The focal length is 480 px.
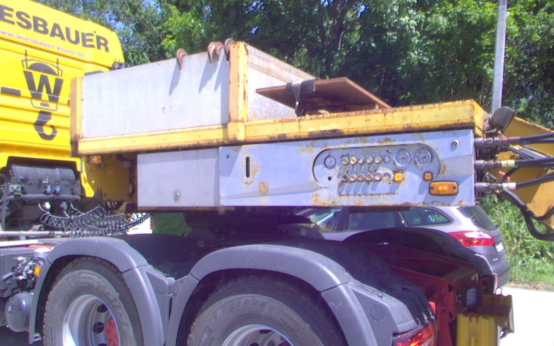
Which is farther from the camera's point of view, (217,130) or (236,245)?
(236,245)

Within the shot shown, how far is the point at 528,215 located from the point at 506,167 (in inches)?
11.8

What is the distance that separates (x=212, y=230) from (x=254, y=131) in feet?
3.52

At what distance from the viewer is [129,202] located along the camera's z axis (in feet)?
11.2

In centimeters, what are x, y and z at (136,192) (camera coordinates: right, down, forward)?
(-102, 14, 355)

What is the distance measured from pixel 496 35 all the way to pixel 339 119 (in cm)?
83

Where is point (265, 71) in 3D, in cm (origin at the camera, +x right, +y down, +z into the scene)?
(-6, -53, 264)

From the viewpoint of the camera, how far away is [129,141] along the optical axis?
111 inches

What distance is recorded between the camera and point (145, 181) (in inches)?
137

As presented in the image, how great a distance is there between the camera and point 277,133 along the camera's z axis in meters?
2.29

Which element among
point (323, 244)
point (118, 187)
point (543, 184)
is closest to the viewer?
point (543, 184)

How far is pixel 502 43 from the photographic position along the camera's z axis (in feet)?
7.47

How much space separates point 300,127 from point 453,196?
737mm

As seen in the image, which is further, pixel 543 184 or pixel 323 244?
pixel 323 244

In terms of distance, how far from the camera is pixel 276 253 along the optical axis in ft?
13.7

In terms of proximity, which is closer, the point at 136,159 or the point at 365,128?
the point at 365,128

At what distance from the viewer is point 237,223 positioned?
3244 millimetres

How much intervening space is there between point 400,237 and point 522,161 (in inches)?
67.9

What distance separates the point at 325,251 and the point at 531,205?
1991 millimetres

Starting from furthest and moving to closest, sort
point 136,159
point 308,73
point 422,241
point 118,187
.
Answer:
point 422,241 → point 118,187 → point 136,159 → point 308,73

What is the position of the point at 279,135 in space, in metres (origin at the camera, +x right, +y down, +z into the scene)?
(0.01, -0.17, 2.34)

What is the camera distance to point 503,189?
1.98 meters

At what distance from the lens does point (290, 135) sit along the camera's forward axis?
2311mm
